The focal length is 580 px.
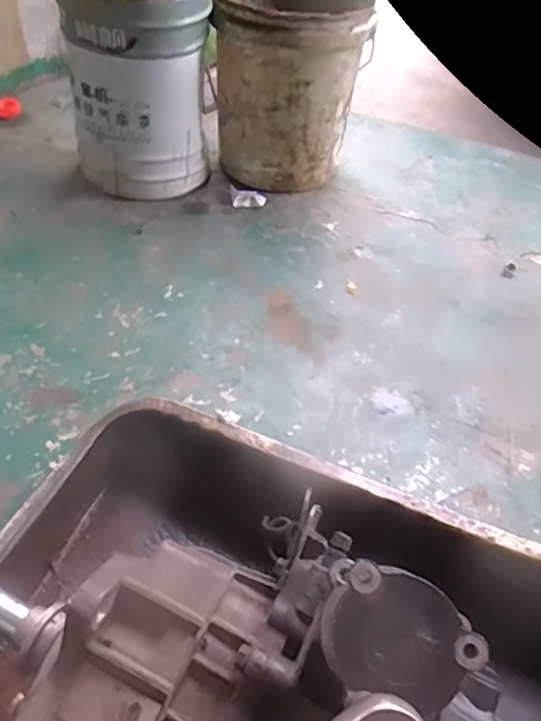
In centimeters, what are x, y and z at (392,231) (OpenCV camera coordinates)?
(22.1, -23.4, 107.1)

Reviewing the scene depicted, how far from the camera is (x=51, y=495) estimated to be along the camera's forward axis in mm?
545

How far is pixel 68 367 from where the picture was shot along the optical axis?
30.67 inches

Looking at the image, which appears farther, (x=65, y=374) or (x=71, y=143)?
(x=71, y=143)

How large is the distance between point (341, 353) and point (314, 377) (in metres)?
0.066

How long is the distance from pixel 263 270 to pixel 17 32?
85.2 centimetres

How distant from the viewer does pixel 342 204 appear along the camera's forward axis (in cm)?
111.8

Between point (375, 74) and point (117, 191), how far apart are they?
46.09 inches

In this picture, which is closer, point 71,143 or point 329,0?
point 329,0

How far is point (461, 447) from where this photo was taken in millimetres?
748

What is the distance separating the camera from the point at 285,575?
0.403 m

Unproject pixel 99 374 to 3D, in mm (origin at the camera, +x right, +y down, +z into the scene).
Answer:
(-231, 19, 779)

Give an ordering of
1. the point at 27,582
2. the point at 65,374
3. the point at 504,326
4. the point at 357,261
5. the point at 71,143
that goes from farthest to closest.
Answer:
1. the point at 71,143
2. the point at 357,261
3. the point at 504,326
4. the point at 65,374
5. the point at 27,582

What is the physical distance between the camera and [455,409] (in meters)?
0.789

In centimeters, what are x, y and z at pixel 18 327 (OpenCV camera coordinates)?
(-36.0, -4.8, 82.3)

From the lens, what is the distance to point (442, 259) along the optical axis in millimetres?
1023

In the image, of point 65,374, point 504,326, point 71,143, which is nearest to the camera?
point 65,374

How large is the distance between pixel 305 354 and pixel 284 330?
0.056m

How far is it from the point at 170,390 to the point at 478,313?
500mm

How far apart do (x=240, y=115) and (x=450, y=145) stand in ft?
1.684

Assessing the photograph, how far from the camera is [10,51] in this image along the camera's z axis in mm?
1266

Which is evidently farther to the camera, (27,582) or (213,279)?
(213,279)

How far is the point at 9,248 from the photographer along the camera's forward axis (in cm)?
93.6
